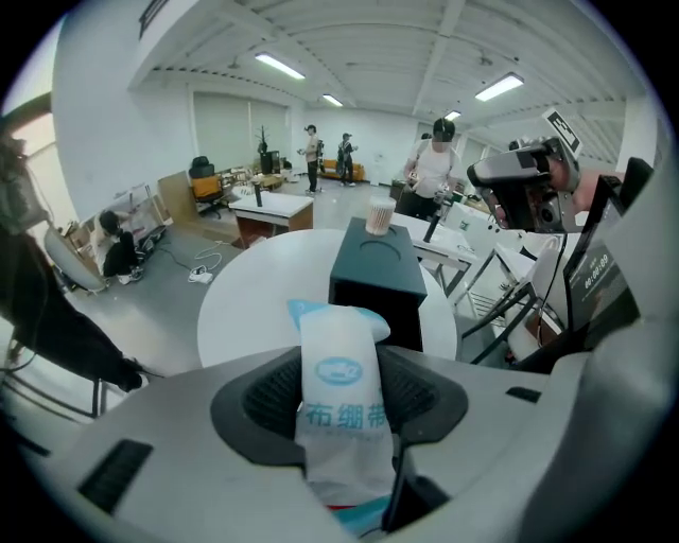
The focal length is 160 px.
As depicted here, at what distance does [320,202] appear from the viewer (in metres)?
3.698

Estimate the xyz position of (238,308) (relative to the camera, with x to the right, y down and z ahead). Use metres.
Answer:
(-0.186, 0.072, 0.267)

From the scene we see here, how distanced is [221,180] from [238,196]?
58.0 centimetres

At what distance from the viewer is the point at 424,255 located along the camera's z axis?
0.964m

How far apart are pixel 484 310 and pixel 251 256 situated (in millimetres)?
2056

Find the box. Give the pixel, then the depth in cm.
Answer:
[377,281], 24.4 cm

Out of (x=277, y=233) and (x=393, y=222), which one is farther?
(x=277, y=233)

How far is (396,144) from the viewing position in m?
4.695

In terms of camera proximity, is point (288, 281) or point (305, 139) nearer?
point (288, 281)

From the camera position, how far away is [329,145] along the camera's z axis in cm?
523.8

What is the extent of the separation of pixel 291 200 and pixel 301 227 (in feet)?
0.818

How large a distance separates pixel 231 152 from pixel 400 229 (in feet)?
16.040

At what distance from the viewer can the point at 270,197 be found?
4.379ft

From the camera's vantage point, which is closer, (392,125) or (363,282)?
(363,282)

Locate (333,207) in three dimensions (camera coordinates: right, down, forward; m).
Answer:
(-0.119, -1.388, 3.491)

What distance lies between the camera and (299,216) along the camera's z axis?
1241mm

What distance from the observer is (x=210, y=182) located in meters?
2.499

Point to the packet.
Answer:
(341, 403)

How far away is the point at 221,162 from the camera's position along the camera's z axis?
297.3cm
